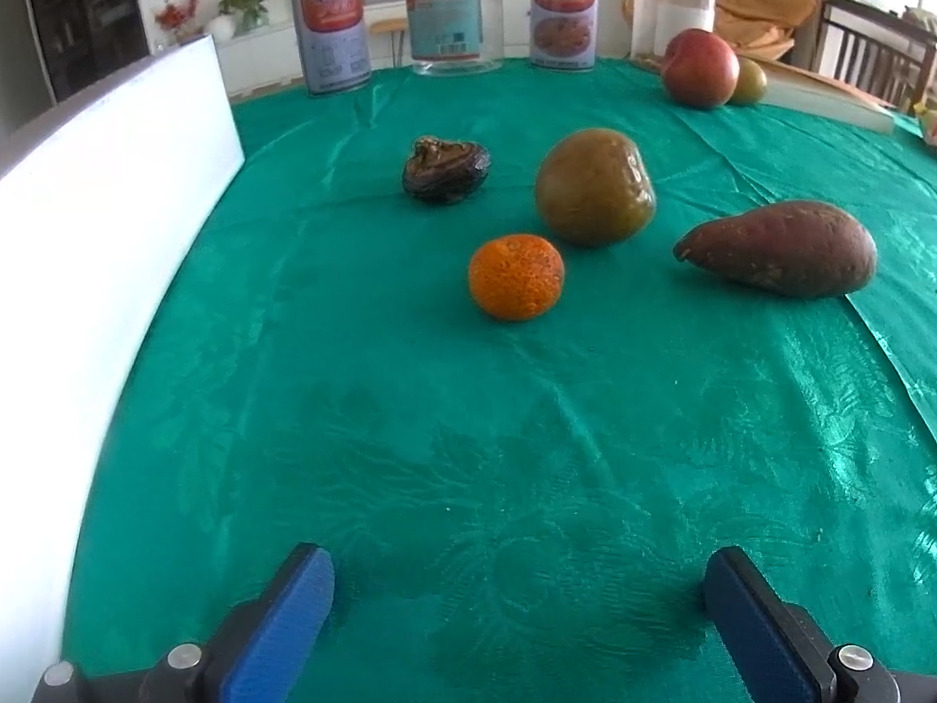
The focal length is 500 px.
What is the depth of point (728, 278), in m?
0.185
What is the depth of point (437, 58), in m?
0.361
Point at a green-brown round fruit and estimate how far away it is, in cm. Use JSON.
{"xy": [595, 195], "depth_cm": 17.0}
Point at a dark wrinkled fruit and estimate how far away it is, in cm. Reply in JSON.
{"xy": [442, 173], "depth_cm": 20.3}
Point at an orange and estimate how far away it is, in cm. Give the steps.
Pixel: (514, 275)
Opposite edges: (468, 277), (563, 277)
Apparent size = 563 − 468 = 95 px
Real size ≈ 3.1 cm
Depth = focal length × real size ÷ apparent size = 500 × 3.1 ÷ 95 = 16.3 cm
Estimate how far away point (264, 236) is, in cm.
20.9
